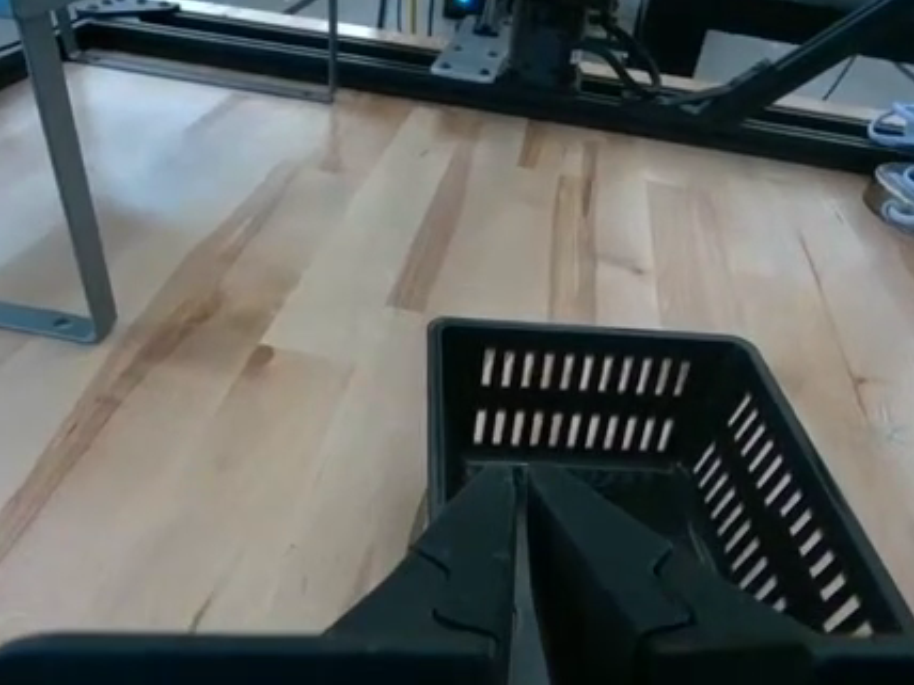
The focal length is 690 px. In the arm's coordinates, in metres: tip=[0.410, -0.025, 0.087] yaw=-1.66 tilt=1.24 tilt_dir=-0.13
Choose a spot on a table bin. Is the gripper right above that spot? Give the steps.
Table bin: at (645, 457)
Going straight down, the gripper lands: below the picture
Offset right in the picture ≈ 0.068 m
Offset up in the picture ≈ 0.101 m
Picture right, in the arm's axes = (cos(yaw), sin(yaw)) = (cos(-1.66), sin(-1.66)) = (-0.089, -0.996)
Picture up, in the arm's axes = (-sin(yaw), cos(yaw)) = (0.996, -0.089)
Move = offset right · picture right + offset up · picture up = 0.068 · (-0.089, -0.996) + 0.101 · (0.996, -0.089) = (0.095, -0.077) m
Target = tip + move = (0.410, -0.025) + (0.095, -0.077) = (0.505, -0.102) m
Distance to move = √(0.095² + (-0.077)²) = 0.122 m
Lined up (within 0.02 m)? 0.122 ≥ 0.02, so no
